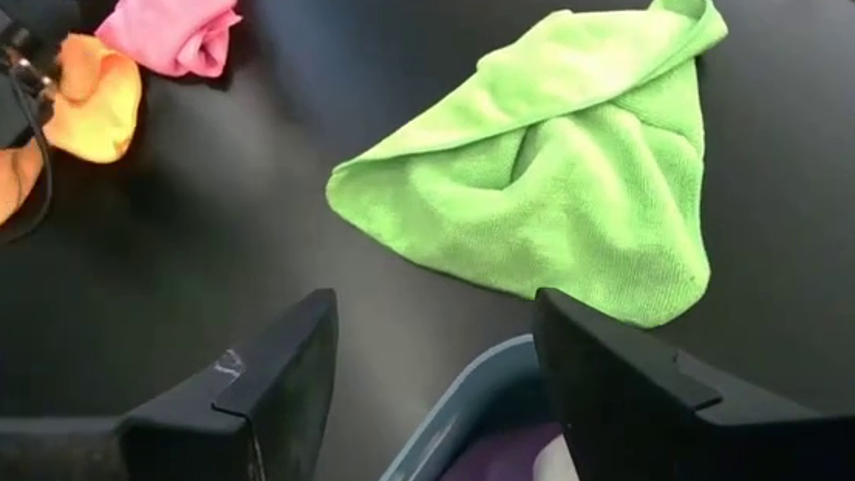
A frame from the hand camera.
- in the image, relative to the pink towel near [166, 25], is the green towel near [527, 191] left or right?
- right
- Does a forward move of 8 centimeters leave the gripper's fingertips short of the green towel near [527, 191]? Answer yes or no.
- yes
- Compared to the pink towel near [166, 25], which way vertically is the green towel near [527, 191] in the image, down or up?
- down
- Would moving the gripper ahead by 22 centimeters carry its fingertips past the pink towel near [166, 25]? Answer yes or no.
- no
